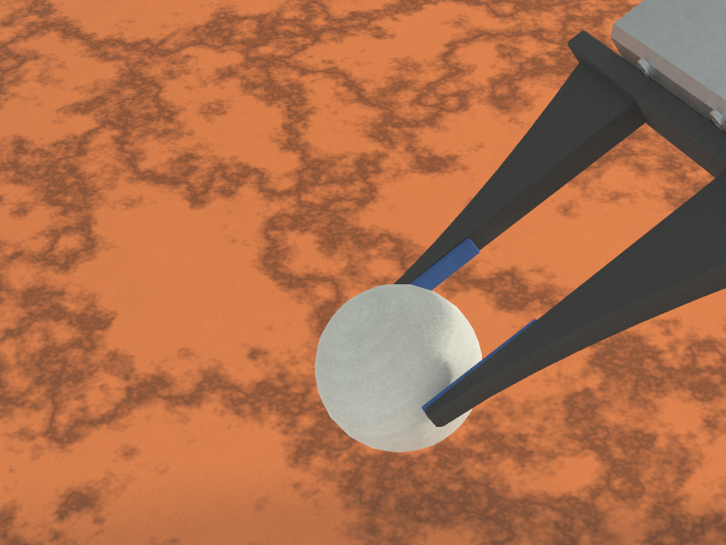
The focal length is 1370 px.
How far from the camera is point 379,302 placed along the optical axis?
314 millimetres

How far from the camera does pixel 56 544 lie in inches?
25.45

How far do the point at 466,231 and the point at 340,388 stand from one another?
0.185 feet

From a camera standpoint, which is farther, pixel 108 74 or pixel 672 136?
pixel 108 74

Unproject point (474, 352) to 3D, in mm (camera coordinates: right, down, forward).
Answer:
(26, 19, 316)

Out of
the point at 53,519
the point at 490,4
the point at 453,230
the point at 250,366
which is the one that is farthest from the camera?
the point at 490,4

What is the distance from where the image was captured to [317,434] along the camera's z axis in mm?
698

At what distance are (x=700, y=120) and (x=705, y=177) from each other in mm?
569

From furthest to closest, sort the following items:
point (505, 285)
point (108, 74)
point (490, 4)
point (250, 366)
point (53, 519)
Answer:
1. point (490, 4)
2. point (108, 74)
3. point (505, 285)
4. point (250, 366)
5. point (53, 519)

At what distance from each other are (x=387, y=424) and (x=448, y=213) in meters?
0.535

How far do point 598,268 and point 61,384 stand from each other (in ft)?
1.022

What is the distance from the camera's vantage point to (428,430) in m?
0.312

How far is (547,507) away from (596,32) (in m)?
0.457

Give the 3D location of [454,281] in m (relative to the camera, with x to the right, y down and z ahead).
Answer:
(0.053, 0.005, 0.789)

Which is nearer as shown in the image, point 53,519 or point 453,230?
point 453,230

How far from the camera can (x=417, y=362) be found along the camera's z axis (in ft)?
1.005

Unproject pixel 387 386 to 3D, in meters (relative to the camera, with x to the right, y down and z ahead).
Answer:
(0.005, 0.025, 0.306)

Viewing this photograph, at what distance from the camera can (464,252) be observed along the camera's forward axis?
0.340 metres

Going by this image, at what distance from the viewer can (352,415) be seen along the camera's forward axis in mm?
312

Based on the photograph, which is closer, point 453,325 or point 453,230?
point 453,325

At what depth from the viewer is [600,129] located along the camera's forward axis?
0.337 metres

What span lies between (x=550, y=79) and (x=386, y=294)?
665 millimetres

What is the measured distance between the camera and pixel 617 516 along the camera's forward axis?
654 millimetres
